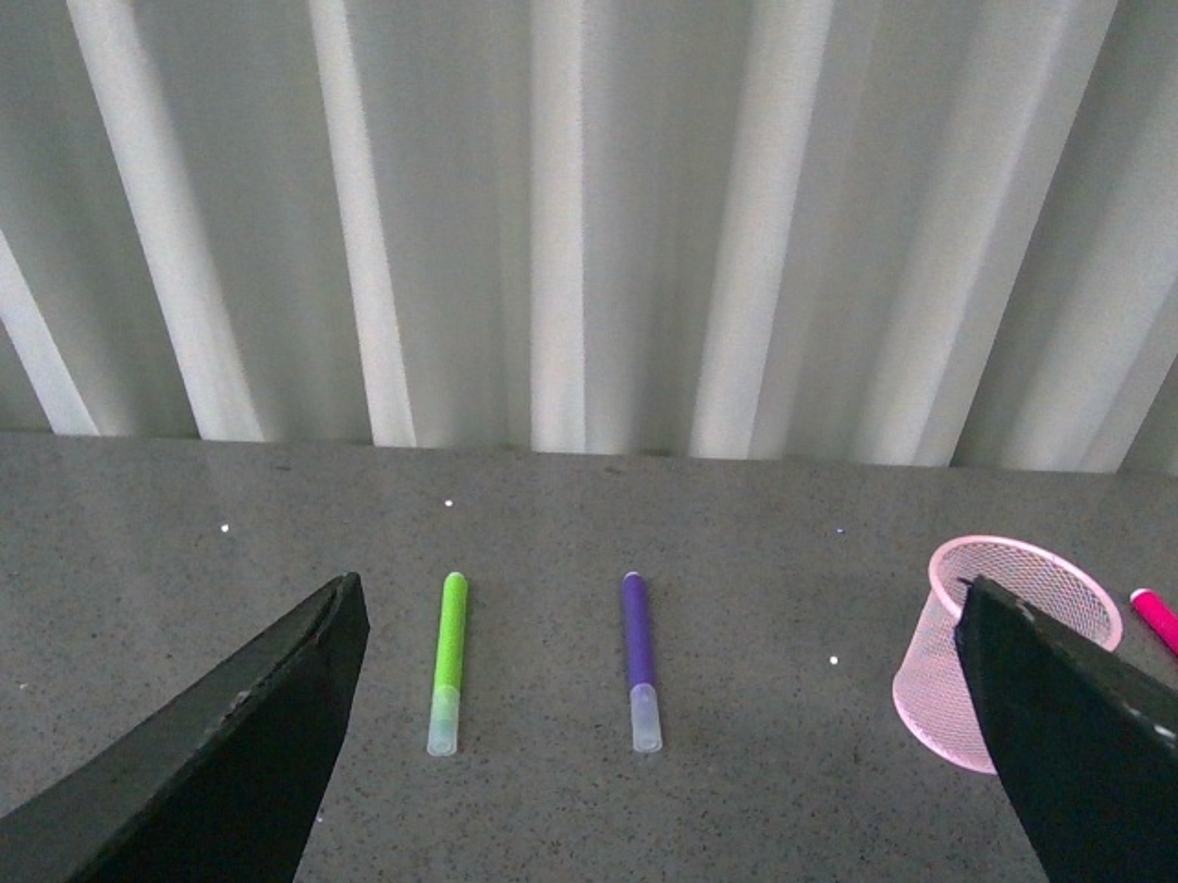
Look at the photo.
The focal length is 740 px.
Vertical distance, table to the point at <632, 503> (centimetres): 0.0
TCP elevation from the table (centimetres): 27.8
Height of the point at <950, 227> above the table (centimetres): 21.6
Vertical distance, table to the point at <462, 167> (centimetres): 24.2
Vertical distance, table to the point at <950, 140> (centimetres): 27.8
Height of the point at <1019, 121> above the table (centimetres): 29.5
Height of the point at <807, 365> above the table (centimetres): 8.8
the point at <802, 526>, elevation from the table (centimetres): 0.0
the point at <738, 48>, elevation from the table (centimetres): 33.1
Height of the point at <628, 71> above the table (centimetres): 31.5
